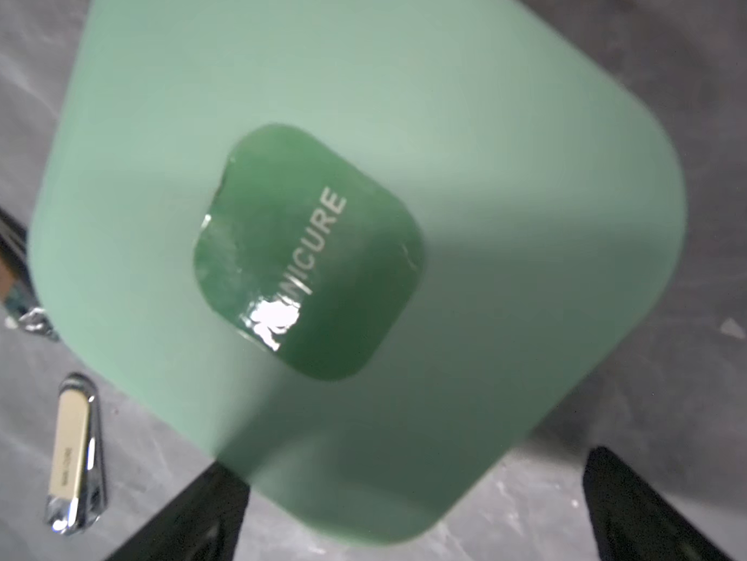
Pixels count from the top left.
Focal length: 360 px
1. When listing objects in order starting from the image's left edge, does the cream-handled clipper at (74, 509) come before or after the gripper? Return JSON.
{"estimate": "before"}
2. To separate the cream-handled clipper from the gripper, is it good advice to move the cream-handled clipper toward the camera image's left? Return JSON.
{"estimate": "yes"}
